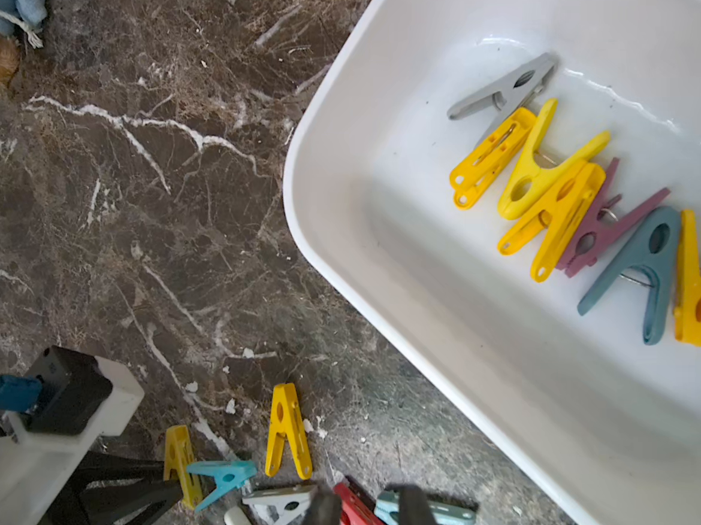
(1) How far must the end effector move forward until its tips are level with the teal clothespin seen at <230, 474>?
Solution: Something like 12.9 cm.
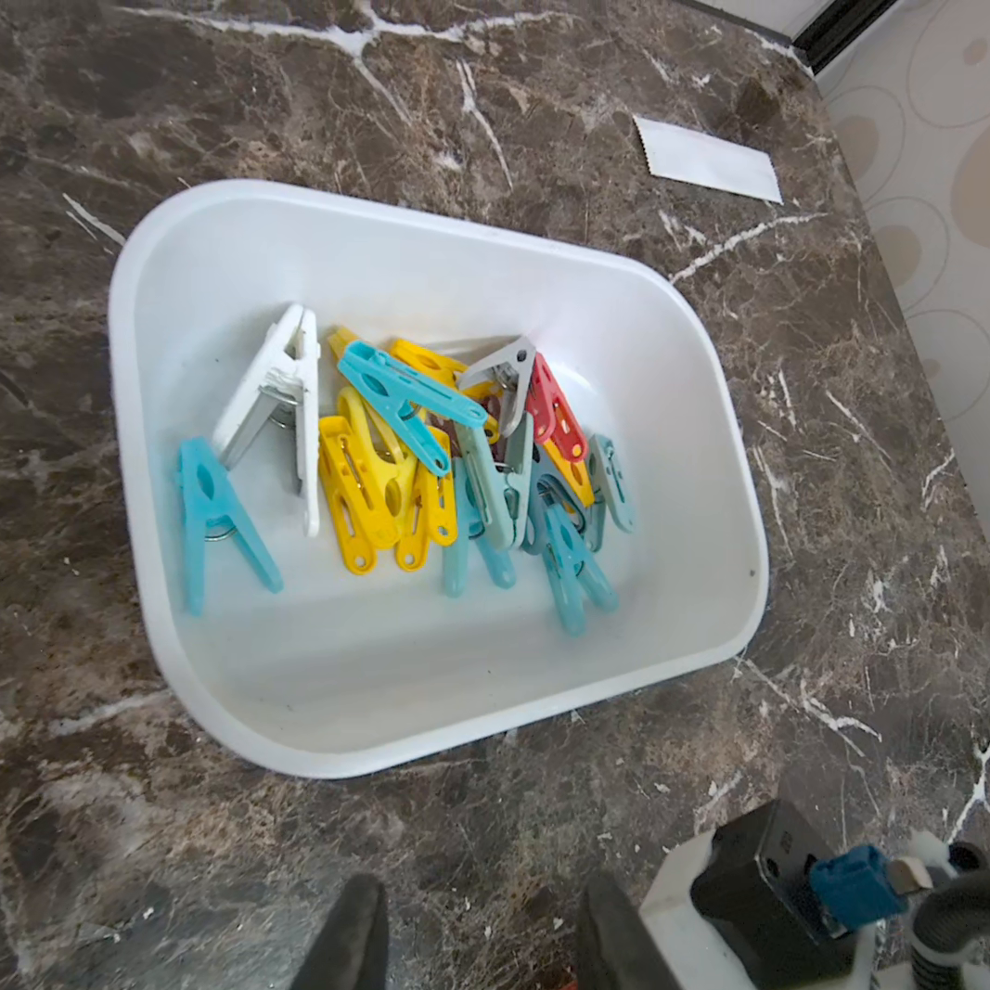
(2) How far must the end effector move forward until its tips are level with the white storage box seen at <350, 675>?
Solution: Something like 12.5 cm.
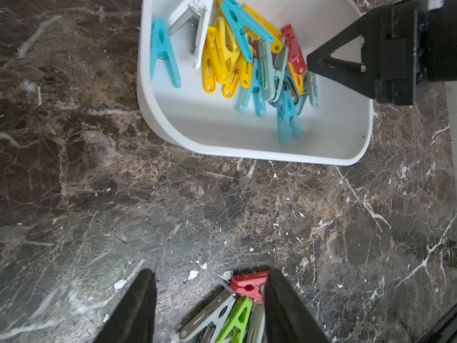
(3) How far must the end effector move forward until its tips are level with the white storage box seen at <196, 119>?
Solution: Something like 15.4 cm.
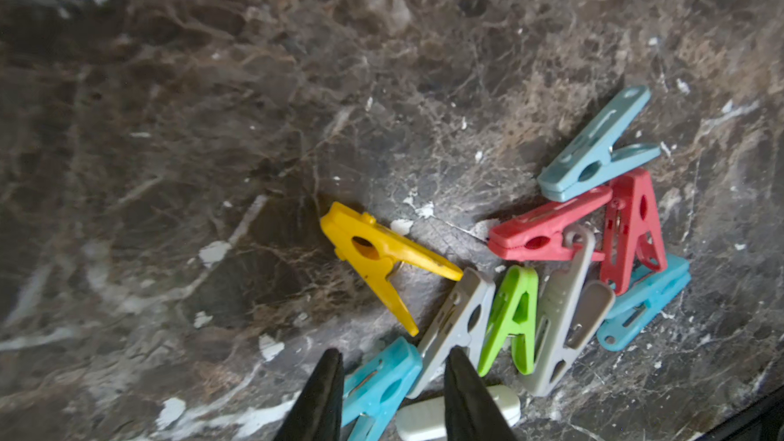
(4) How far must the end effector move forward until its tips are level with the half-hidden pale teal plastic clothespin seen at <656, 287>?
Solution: Something like 4.9 cm.
